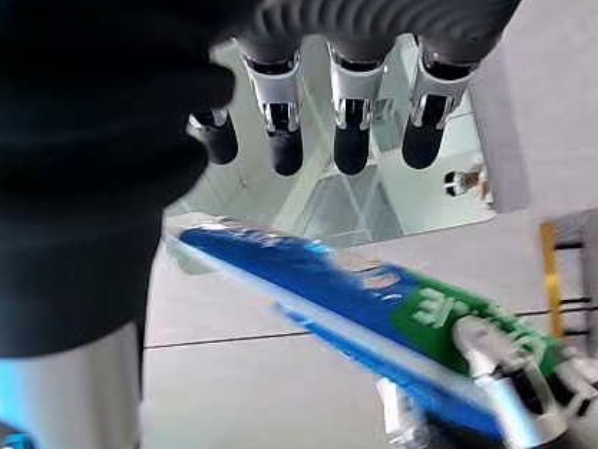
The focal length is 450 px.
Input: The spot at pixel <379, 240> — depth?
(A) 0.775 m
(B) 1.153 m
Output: A
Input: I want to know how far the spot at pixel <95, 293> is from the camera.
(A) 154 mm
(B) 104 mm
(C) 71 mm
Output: C
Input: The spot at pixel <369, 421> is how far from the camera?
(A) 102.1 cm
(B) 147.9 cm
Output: A
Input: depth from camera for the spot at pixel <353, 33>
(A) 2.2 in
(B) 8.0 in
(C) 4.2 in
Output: C
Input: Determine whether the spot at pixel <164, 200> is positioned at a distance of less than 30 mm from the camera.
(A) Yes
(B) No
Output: B
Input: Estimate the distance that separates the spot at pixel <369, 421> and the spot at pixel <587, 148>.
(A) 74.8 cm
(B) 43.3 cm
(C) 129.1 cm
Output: A
